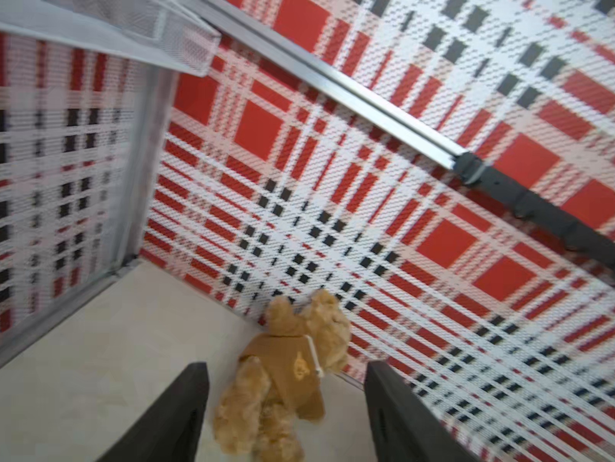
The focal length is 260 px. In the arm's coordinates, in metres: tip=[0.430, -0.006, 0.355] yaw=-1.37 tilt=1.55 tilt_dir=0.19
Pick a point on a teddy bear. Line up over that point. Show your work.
Teddy bear: pixel (288, 357)
Where the gripper would land: below the image
Offset right in the image ≈ 0.136 m
Offset up in the image ≈ 0.218 m
Image right, in the arm's axes = (cos(yaw), sin(yaw)) = (cos(-1.37), sin(-1.37)) = (0.199, -0.980)
Image up, in the arm's axes = (-sin(yaw), cos(yaw)) = (0.980, 0.199)
Move = offset right * image right + offset up * image up = 0.136 * (0.199, -0.980) + 0.218 * (0.980, 0.199) = (0.241, -0.090) m
New position = tip + move = (0.430, -0.006) + (0.241, -0.090) = (0.671, -0.096) m
Length of the move = sqrt(0.241^2 + (-0.090)^2) = 0.257 m
Lined up before the move (within 0.02 m)? 0.257 >= 0.02, so no
